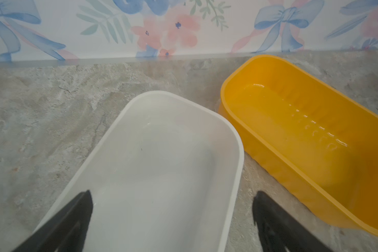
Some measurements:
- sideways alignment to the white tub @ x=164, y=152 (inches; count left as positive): 0.4
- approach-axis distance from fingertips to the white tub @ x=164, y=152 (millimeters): 142
